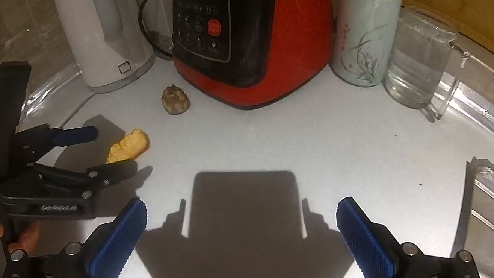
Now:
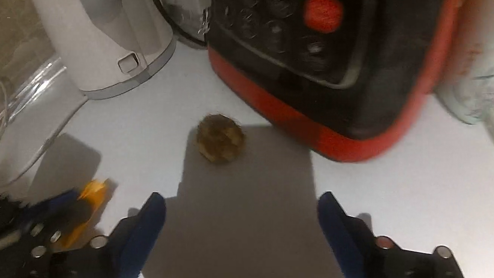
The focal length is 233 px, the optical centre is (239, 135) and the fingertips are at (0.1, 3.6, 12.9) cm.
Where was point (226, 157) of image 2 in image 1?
[177, 109]
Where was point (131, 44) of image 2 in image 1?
[127, 55]
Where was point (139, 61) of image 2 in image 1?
[131, 66]
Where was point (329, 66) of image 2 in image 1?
[220, 52]
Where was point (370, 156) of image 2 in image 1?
[257, 99]
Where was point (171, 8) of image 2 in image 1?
[152, 33]
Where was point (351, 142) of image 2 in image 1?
[240, 90]
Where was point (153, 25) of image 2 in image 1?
[140, 43]
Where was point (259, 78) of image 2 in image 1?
[195, 66]
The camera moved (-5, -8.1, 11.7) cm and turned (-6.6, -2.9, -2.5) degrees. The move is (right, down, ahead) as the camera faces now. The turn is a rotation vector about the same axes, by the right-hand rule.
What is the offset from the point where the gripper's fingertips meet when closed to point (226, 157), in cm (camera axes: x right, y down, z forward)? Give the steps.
Same point in image 1: (177, 109)
Lens distortion: small
With the camera's turn undone = (177, 109) rotated by (6.6, 2.9, 2.5) degrees = (190, 79)
Shift in y = 79 - 157 = -78 px
Pixels from centre = 79 - 135 = -56 px
Depth = (focal length * move down - pixels from centre * move ahead) / shift = (233 * (-8.1) - (-56) * 11.7) / (-78) = (-1887.3 - (-655.2)) / (-78) = -1232.1 / (-78) = 15.8 cm
Right of the camera = (x - centre x) * depth / focal length = (226 - 239) * 15.8 / 233 = -0.9 cm
Down from the camera = (y - centre y) * depth / focal length = (157 - 135) * 15.8 / 233 = 1.5 cm
Offset = (right, down, depth) - fingertips = (-0.9, 1.5, 15.8) - (0.1, 3.6, 12.9) = (-1.0, -2.1, 2.9) cm
Is that point where the fingertips would close? no
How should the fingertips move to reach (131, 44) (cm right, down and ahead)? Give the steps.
Same point in image 1: (127, 55)
Lens distortion: too large to triangulate
Depth ≈ 19.8 cm
Right of the camera ≈ -10.6 cm
Down from the camera ≈ -8.9 cm
Offset = (right, down, depth) - fingertips = (-10.6, -8.9, 19.8) - (0.1, 3.6, 12.9) = (-10.7, -12.5, 6.9) cm
Is that point where the fingertips would close? no
